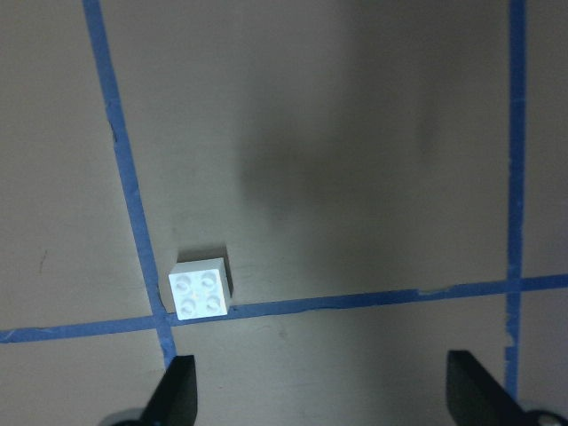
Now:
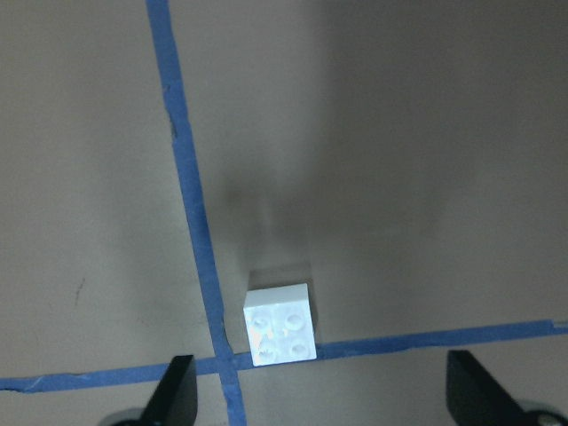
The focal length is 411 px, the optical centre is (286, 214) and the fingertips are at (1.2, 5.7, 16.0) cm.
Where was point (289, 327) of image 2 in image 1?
[204, 290]
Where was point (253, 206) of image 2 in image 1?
[179, 197]
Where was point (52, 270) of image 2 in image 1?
[21, 244]
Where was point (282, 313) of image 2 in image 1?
[199, 279]
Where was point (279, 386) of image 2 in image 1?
[205, 340]
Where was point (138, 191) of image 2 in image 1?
[88, 183]
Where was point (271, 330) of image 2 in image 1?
[190, 292]
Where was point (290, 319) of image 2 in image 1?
[205, 283]
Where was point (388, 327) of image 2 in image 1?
[288, 292]
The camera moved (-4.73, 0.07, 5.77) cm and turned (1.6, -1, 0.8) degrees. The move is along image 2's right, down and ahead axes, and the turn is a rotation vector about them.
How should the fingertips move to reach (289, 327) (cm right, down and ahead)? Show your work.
Same point in image 1: (204, 290)
Lens distortion: small
Without the rotation = (204, 290) rotated by (-1.6, 1, -0.8) degrees = (212, 303)
Disparity in x = 212 - 289 = -77 px
Pixels from centre = 212 - 286 = -74 px
Depth = (focal length · move right - pixels from centre · move ahead) / disparity = (411 · (-4.73) - (-74) · 5.77) / (-77) = (-1944.03 - (-426.98)) / (-77) = -1517.05 / (-77) = 19.7 cm
Right of the camera = (x - centre x) · depth / focal length = (289 - 286) · 19.7 / 411 = 0.1 cm
Down from the camera = (y - centre y) · depth / focal length = (327 - 214) · 19.7 / 411 = 5.4 cm
From the fingertips = (right, down, depth) - fingertips = (0.1, 5.4, 19.7) - (1.2, 5.7, 16.0) = (-1.1, -0.3, 3.7) cm
Between the fingers? no
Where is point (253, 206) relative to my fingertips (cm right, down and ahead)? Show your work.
Same point in image 1: (179, 197)
Lens distortion: small
Without the rotation = (179, 197) rotated by (-1.6, 1, -0.8) degrees = (187, 210)
Disparity in x = 187 - 253 = -66 px
Pixels from centre = 187 - 286 = -99 px
Depth = (focal length · move right - pixels from centre · move ahead) / disparity = (411 · (-4.73) - (-99) · 5.77) / (-66) = (-1944.03 - (-571.23)) / (-66) = -1372.8 / (-66) = 20.8 cm
Right of the camera = (x - centre x) · depth / focal length = (253 - 286) · 20.8 / 411 = -1.7 cm
Down from the camera = (y - centre y) · depth / focal length = (206 - 214) · 20.8 / 411 = -0.4 cm
From the fingertips = (right, down, depth) - fingertips = (-1.7, -0.4, 20.8) - (1.2, 5.7, 16.0) = (-2.9, -6.1, 4.8) cm
Between the fingers? no
